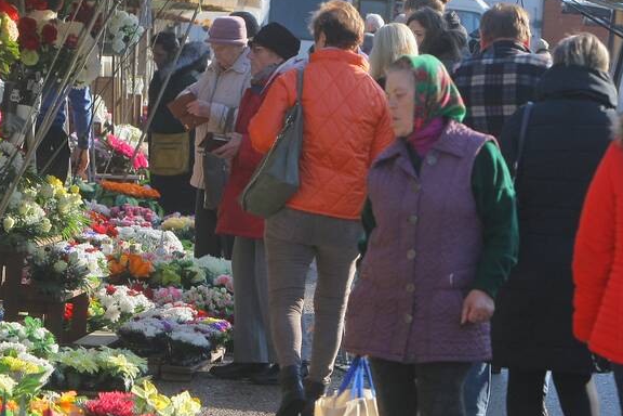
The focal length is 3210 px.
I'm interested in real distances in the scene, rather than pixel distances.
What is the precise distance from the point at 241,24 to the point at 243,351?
2.56 metres

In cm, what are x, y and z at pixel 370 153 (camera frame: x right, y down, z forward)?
(27, -25, 1486)

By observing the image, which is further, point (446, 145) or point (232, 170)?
point (232, 170)

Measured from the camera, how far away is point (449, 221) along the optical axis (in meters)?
11.3

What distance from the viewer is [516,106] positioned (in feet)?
49.6

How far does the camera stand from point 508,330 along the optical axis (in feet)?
41.1

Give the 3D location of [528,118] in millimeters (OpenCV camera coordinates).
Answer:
(855, -352, 12689)

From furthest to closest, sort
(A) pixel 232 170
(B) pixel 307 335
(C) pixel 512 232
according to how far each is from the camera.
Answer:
(B) pixel 307 335 > (A) pixel 232 170 > (C) pixel 512 232

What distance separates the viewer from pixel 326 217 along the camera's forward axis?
14.9 m

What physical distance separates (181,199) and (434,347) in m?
19.6

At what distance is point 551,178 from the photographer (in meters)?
12.5

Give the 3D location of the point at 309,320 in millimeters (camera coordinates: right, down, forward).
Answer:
(-11, 784, 22483)

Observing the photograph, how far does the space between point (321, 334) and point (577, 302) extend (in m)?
4.65

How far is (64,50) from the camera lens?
1763 cm

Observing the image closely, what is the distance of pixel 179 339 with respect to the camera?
1787 centimetres

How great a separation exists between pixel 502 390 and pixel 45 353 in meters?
3.46

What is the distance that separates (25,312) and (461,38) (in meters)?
3.02

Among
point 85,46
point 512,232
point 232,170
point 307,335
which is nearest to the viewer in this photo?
point 512,232

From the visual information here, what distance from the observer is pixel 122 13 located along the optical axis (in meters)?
22.6

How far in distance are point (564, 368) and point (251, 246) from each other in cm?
538

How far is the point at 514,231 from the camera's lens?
37.0 feet

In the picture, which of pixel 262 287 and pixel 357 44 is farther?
pixel 262 287

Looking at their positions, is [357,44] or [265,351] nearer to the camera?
[357,44]
